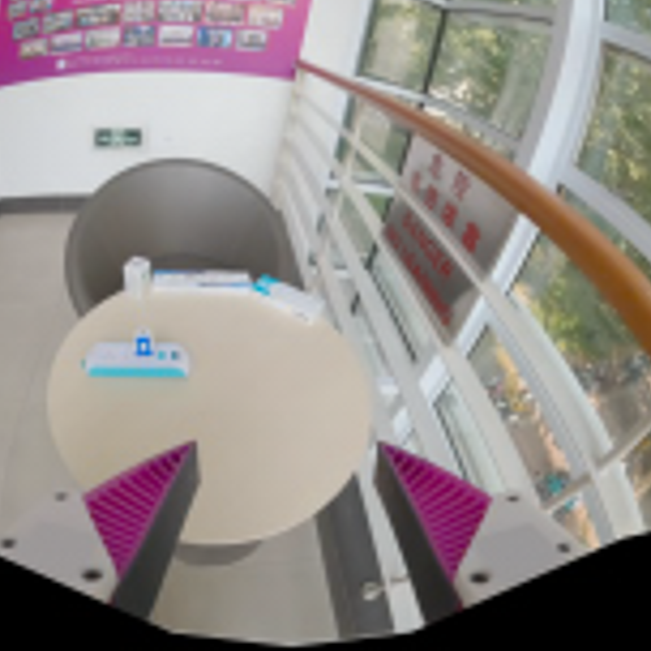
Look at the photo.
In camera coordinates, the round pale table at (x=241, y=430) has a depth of 58.3 centimeters.
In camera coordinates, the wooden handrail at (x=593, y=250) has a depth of 34.9 centimeters.
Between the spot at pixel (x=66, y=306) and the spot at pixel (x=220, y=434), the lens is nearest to the spot at pixel (x=220, y=434).
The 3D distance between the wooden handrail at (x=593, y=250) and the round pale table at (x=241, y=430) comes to 56.8 centimeters.
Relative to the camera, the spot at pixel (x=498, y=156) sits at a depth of 54.5 centimeters.
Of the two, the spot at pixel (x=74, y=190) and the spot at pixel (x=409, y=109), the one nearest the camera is the spot at pixel (x=409, y=109).
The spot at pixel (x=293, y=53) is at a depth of 189.4 centimeters.
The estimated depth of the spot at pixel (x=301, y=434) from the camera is 60.5 centimeters.
